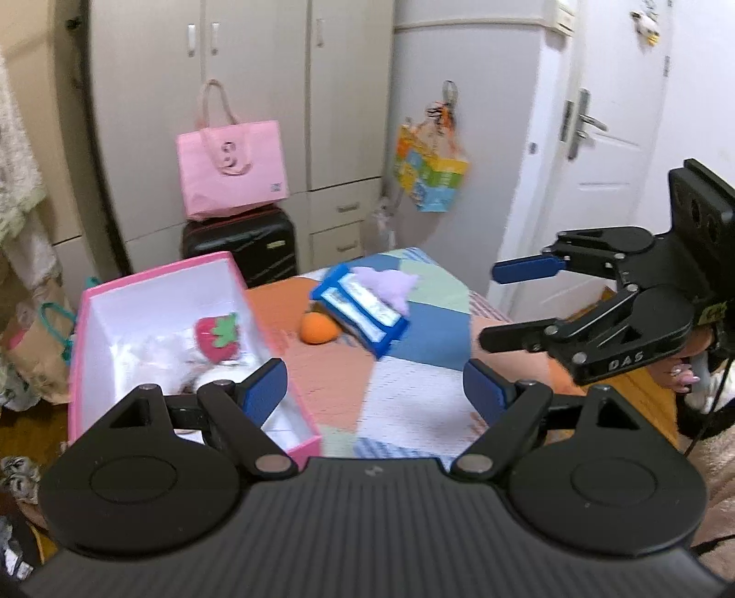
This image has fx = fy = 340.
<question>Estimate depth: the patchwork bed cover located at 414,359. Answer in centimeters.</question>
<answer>43.5</answer>
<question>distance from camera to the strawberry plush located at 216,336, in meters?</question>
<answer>0.359</answer>
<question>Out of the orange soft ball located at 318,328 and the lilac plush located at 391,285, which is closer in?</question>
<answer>orange soft ball</answer>
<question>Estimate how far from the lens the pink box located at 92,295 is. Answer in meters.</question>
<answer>0.325</answer>
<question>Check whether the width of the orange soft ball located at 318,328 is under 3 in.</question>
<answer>Yes.</answer>
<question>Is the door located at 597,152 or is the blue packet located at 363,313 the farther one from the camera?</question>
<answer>door</answer>
